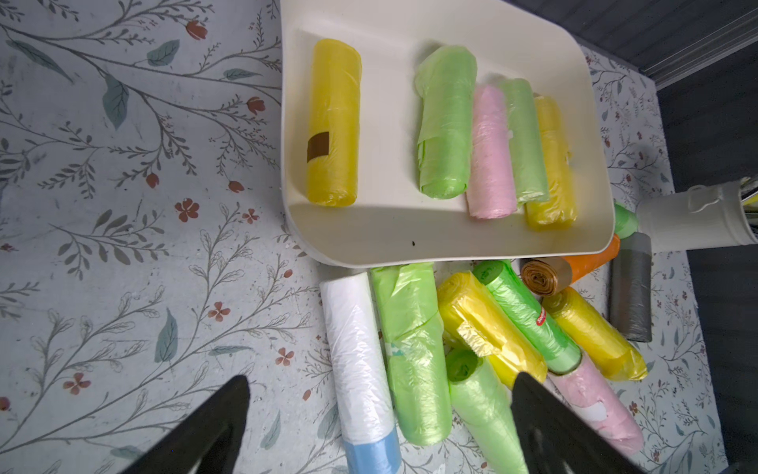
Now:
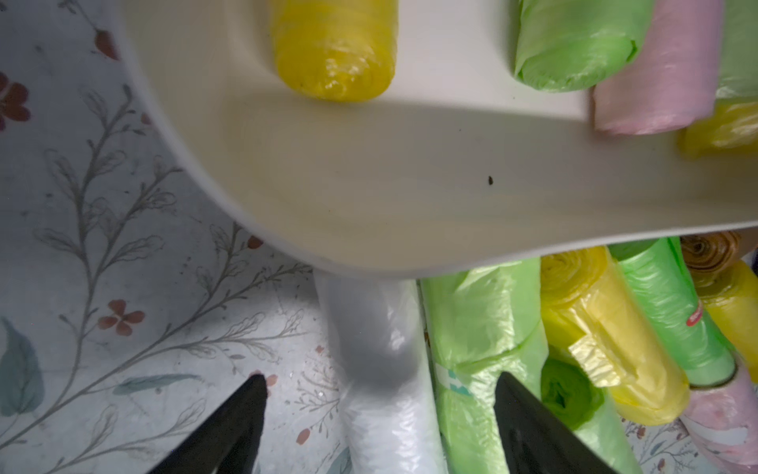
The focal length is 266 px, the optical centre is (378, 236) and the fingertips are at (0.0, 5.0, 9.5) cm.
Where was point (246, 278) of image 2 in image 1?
[282, 293]
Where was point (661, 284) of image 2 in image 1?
[512, 298]
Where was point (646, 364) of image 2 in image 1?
[508, 344]
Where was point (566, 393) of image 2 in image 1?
[468, 369]
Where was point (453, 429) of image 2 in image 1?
[395, 380]
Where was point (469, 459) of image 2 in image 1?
[404, 397]
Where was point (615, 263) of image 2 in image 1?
[482, 285]
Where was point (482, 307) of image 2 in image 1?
[404, 303]
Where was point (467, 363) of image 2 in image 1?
[399, 336]
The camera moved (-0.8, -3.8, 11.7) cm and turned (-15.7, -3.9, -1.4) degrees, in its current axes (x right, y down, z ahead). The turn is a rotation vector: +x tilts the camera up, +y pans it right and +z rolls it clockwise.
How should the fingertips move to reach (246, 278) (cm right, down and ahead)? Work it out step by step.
Same point in image 1: (282, 293)
Lens distortion: small
Without the rotation = (282, 293) rotated by (15.7, 3.9, 1.4) degrees = (303, 217)
Disparity in y = 217 - 278 = -61 px
Pixels from centre = 217 - 236 = -19 px
Depth = (focal length · move down - pixels from centre · move ahead) / disparity = (266 · (-3.8) - (-19) · 11.7) / (-61) = (-1010.8 - (-222.3)) / (-61) = -788.5 / (-61) = 12.9 cm
Right of the camera = (x - centre x) · depth / focal length = (246 - 378) · 12.9 / 266 = -6.4 cm
Down from the camera = (y - centre y) · depth / focal length = (278 - 236) · 12.9 / 266 = 2.0 cm
Offset = (right, down, depth) - fingertips = (-6.4, 2.0, 12.9) - (0.0, 5.0, 9.5) = (-6.4, -3.0, 3.4) cm
Between the fingers? no
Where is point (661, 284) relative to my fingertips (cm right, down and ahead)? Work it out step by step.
Same point in image 1: (512, 298)
Lens distortion: small
Without the rotation = (512, 298) rotated by (15.7, 3.9, 1.4) degrees = (531, 228)
Disparity in x = 531 - 661 = -130 px
Pixels from centre = 531 - 378 = 153 px
Depth = (focal length · move right - pixels from centre · move ahead) / disparity = (266 · (-0.8) - 153 · 11.7) / (-130) = (-212.8 - 1790.1) / (-130) = -2002.9 / (-130) = 15.4 cm
Right of the camera ≈ 16.5 cm
Down from the camera ≈ 2.6 cm
Offset = (right, down, depth) - fingertips = (16.5, 2.6, 15.4) - (0.0, 5.0, 9.5) = (16.5, -2.4, 5.9) cm
Between the fingers? no
